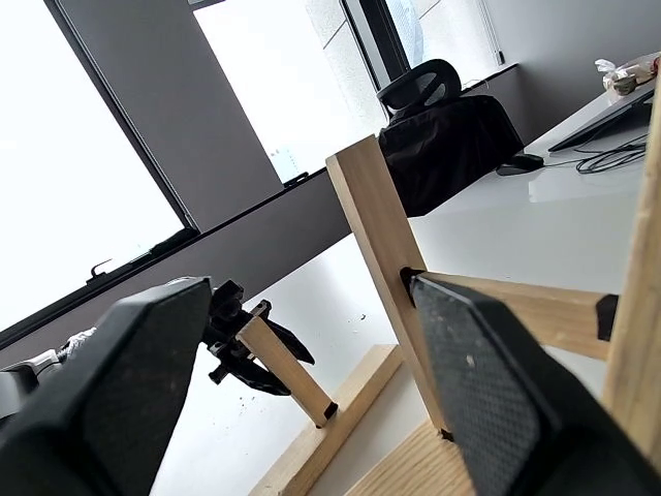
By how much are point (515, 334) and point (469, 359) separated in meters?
0.01

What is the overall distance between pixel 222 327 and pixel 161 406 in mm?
240

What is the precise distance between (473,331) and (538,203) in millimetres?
595

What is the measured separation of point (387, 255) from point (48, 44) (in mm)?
1777

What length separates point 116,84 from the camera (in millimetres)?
1248

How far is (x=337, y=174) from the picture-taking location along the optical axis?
8.56 inches

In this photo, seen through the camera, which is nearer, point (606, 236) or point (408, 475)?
point (408, 475)

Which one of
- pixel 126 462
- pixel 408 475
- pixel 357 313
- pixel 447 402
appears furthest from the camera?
pixel 357 313

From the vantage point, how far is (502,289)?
0.513 ft

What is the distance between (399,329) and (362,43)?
204.0 cm

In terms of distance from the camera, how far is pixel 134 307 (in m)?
0.07

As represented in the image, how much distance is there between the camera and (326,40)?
5.650ft

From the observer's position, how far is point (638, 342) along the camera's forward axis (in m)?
0.10

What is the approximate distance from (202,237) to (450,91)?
1074 millimetres

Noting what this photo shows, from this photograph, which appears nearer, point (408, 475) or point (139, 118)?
point (408, 475)

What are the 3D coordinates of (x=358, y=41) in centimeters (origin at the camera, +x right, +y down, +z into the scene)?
(22.0, -127.6, 178.2)

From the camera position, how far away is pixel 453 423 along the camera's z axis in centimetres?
8.0

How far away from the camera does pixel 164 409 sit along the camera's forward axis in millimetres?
75

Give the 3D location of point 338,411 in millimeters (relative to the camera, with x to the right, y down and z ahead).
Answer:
(18, 141, 306)

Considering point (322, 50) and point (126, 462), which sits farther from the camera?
point (322, 50)

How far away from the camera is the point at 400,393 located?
31.1cm

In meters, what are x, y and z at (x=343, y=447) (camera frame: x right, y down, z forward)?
(0.021, 0.165, 0.287)

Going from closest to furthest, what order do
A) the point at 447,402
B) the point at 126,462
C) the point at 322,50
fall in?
1. the point at 126,462
2. the point at 447,402
3. the point at 322,50
